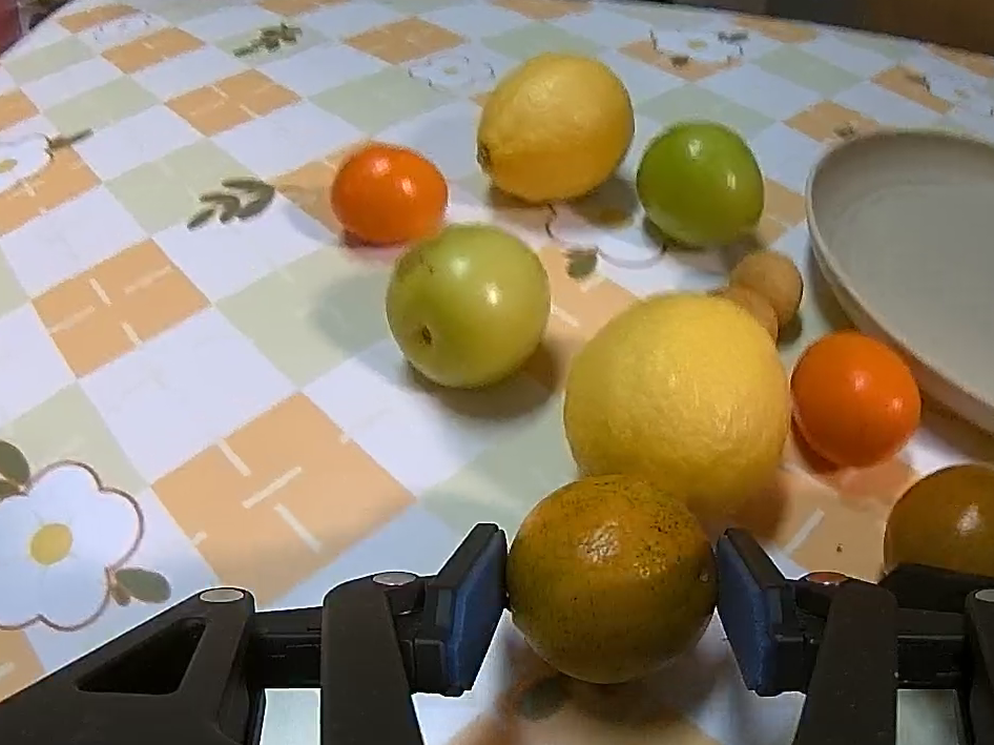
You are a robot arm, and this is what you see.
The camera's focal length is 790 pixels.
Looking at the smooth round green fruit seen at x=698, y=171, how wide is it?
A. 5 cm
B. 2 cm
A. 5 cm
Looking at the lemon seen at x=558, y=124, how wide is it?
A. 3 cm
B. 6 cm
B. 6 cm
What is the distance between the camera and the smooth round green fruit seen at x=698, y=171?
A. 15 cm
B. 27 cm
B. 27 cm
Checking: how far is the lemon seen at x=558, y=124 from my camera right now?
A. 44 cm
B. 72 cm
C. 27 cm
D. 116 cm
C. 27 cm
